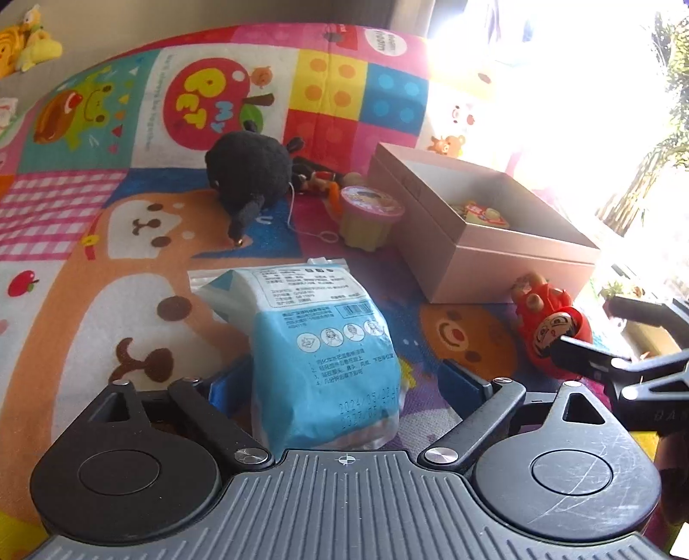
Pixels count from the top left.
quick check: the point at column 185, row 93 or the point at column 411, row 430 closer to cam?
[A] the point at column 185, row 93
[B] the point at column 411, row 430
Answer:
[B] the point at column 411, row 430
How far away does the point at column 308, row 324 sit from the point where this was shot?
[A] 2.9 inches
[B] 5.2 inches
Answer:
[B] 5.2 inches
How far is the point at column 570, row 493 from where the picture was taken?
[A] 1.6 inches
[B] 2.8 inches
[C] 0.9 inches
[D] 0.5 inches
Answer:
[A] 1.6 inches
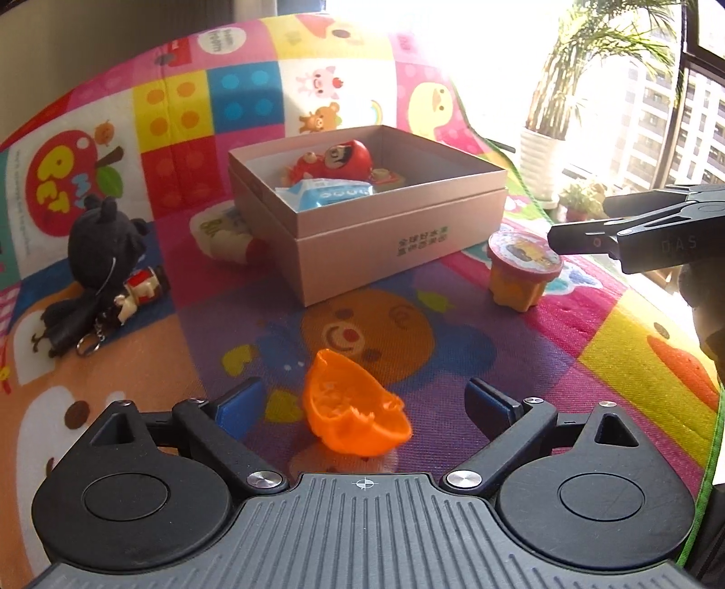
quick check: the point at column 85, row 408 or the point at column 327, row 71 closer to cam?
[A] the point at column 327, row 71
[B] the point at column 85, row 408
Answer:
[B] the point at column 85, row 408
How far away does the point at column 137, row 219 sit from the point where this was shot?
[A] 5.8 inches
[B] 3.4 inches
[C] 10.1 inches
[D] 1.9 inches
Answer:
[C] 10.1 inches
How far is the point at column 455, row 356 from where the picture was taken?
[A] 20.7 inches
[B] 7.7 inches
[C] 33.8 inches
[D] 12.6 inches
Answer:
[B] 7.7 inches
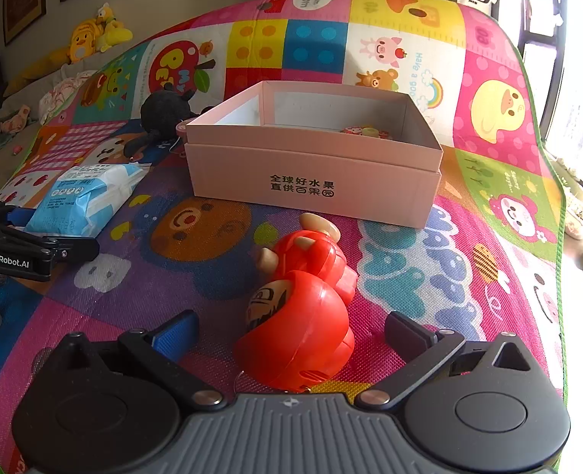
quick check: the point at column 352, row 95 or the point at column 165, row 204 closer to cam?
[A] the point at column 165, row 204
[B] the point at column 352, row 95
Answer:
[A] the point at column 165, row 204
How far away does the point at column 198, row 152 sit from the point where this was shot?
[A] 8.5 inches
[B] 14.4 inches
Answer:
[A] 8.5 inches
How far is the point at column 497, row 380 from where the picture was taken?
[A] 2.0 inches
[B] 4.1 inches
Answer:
[A] 2.0 inches
